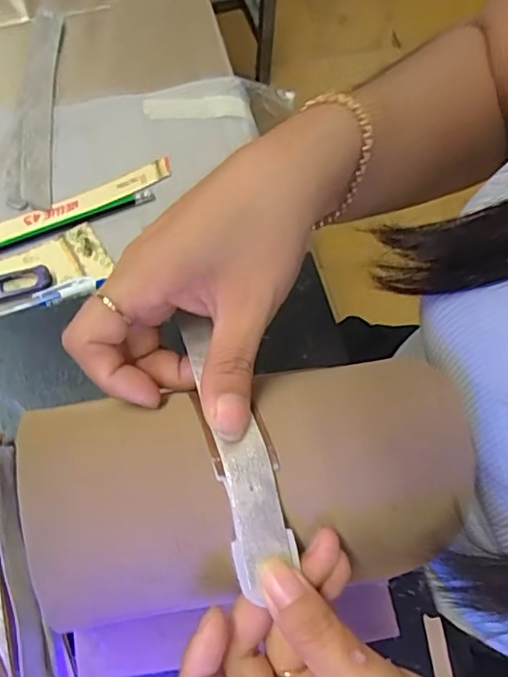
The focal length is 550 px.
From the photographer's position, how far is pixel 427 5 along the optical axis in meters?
1.87

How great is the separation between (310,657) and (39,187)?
15.79 inches

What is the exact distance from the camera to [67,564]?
0.20 meters

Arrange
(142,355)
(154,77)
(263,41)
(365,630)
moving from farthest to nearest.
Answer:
(263,41) → (154,77) → (365,630) → (142,355)

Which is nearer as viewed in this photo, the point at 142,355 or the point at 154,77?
the point at 142,355

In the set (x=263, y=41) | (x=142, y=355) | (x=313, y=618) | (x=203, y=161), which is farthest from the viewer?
(x=263, y=41)

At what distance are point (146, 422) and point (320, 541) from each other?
8.5 cm

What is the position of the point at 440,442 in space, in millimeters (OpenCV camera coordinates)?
(75, 46, 234)

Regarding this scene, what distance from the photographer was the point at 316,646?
0.18 m

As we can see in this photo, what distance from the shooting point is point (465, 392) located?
24.5cm

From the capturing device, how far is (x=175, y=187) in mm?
479

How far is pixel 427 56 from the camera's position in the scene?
0.34 m

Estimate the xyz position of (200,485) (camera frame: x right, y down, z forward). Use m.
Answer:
(-0.021, 0.059, 0.208)

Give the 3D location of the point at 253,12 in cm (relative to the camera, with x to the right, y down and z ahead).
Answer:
(-2.1, -75.3, 152.2)

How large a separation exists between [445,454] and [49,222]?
344 millimetres

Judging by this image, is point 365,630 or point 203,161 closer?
point 365,630

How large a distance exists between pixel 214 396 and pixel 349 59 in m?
1.56

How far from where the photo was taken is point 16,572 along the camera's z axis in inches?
9.93

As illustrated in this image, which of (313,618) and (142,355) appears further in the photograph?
(142,355)

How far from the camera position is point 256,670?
191mm

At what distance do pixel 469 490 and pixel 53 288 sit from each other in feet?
1.03

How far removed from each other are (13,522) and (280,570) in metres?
0.16

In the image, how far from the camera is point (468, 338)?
0.25 meters
